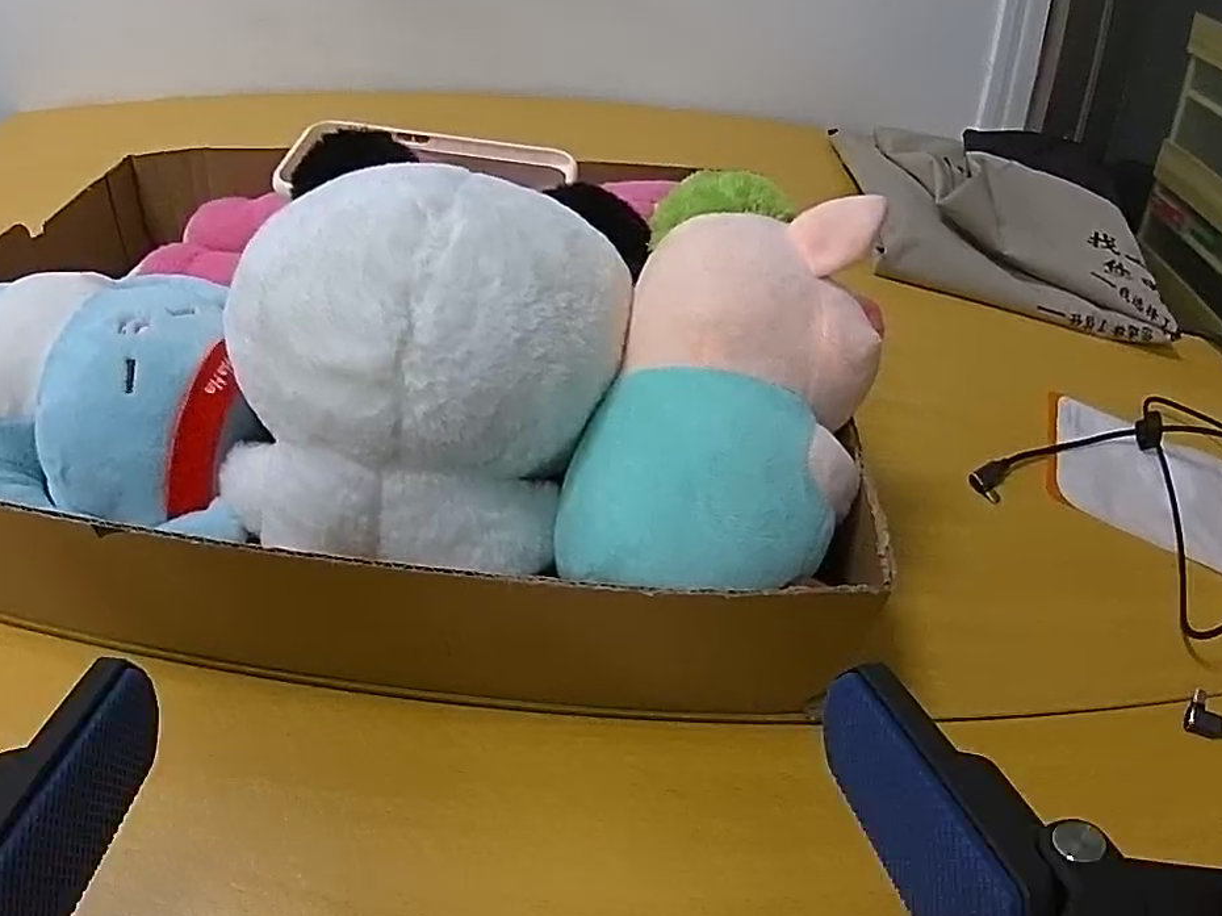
- Scanning the photo from top to bottom, do you reach the blue plush seen at [694, 486] before the white panda plush seen at [423, 326]?
- No.
- If a cloth were dragged sideways across the view toward the left, which would be the final one it met, the blue plush seen at [694, 486] or the white panda plush seen at [423, 326]?
- The white panda plush.
- Sweeping a sheet leftward across the whole view, which ends up covered last: the white panda plush seen at [423, 326] or the blue plush seen at [694, 486]?
- The white panda plush.
